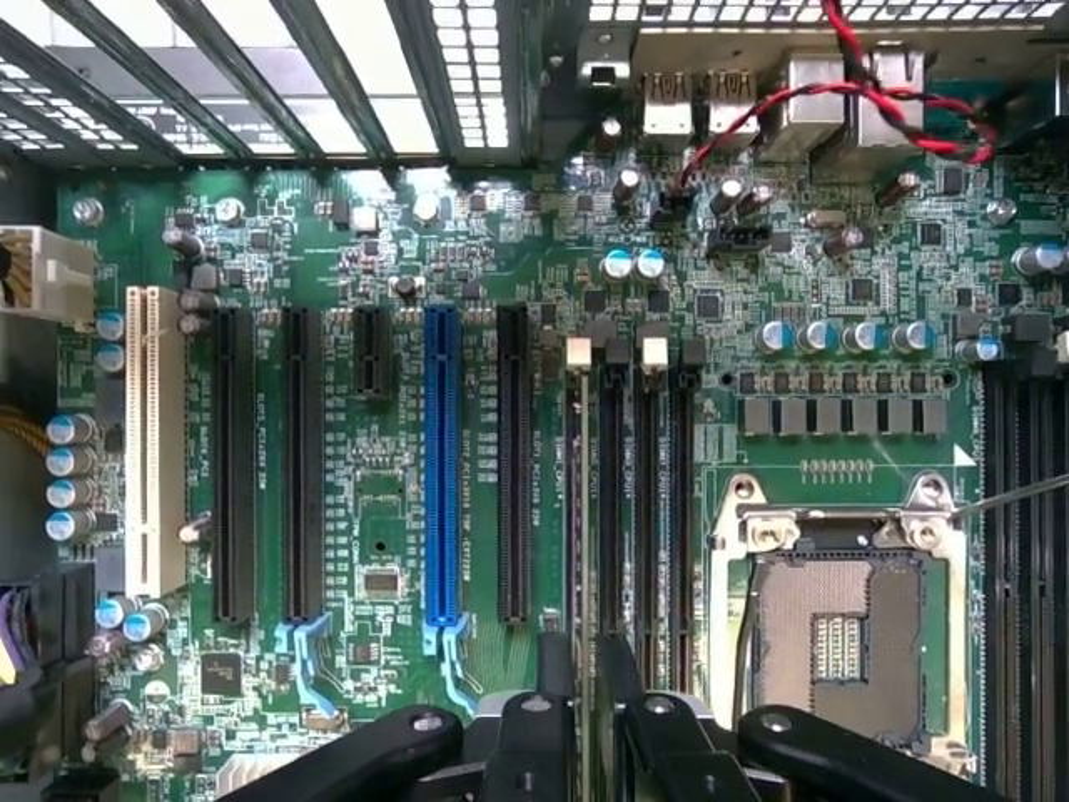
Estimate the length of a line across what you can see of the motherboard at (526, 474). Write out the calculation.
Actual span: about 27.0 cm
Endpoints: (58, 487), (983, 462)
Apparent span = sqrt((983 - 58)^2 + (487 - 462)^2) = 925 px
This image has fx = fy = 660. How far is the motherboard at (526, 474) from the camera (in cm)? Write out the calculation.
Distance = focal length * actual span / apparent span = 660 * 27.0 / 925 = 19.3 cm
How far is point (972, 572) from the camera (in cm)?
19.4
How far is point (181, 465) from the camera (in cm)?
18.9
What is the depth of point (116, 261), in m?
0.193
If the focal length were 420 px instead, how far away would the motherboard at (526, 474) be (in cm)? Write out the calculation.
Distance = focal length * actual span / apparent span = 420 * 27.0 / 925 = 12.3 cm
